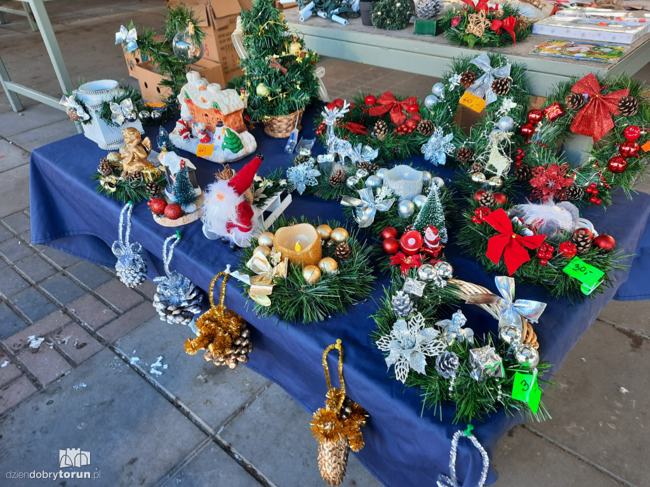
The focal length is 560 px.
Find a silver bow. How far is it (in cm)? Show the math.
Pixel: (508, 305)
Edges: (474, 294), (539, 317)
Size in pixels = sqrt((539 - 474)**2 + (317 - 294)**2) = 69 px
Real size ~ 11.5 cm
Depth = focal length * real size / size in pixels = 560 * 11.5 / 69 = 93.3 cm
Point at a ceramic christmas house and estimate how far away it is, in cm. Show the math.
Pixel: (212, 122)
Edges: (187, 73), (237, 160)
Size in pixels = sqrt((237 - 187)**2 + (160 - 73)**2) = 100 px
Real size ~ 25.4 cm
Depth = focal length * real size / size in pixels = 560 * 25.4 / 100 = 142.2 cm
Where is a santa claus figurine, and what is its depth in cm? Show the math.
Pixel: (232, 207)
Edges: (223, 237), (258, 154)
Size in pixels = sqrt((258 - 223)**2 + (237 - 154)**2) = 90 px
Real size ~ 17.7 cm
Depth = focal length * real size / size in pixels = 560 * 17.7 / 90 = 110.1 cm
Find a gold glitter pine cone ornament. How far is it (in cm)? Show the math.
Pixel: (220, 332)
Edges: (214, 278), (229, 368)
Size in pixels = sqrt((229 - 214)**2 + (368 - 278)**2) = 91 px
Real size ~ 18.9 cm
Depth = focal length * real size / size in pixels = 560 * 18.9 / 91 = 116.3 cm
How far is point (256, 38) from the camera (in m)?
1.44
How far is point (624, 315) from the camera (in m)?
1.72
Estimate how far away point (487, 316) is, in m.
1.01
